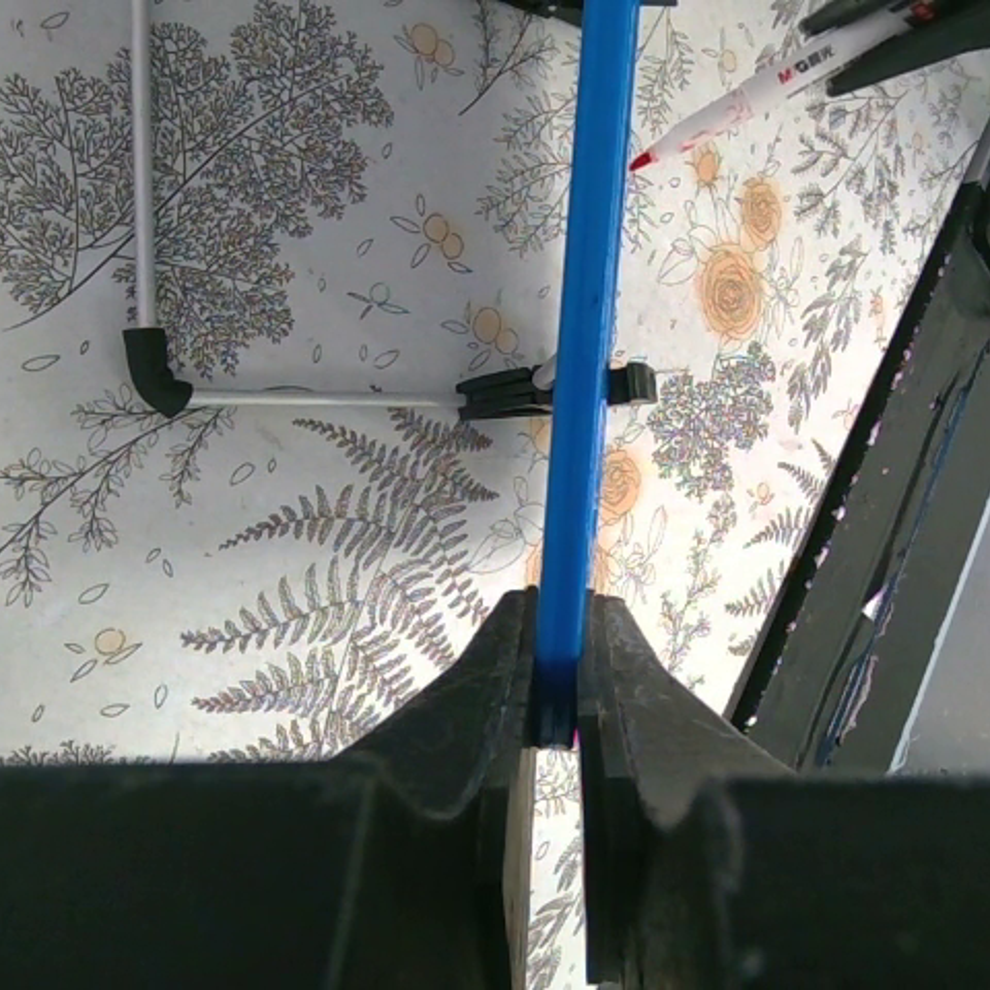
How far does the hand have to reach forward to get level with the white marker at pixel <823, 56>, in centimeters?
Looks like 16cm.
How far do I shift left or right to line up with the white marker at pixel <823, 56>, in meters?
0.07m right to line up with the white marker at pixel <823, 56>.
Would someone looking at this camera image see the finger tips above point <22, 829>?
Yes.
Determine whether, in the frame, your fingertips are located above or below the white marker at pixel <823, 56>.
In the frame, the fingertips are below the white marker at pixel <823, 56>.
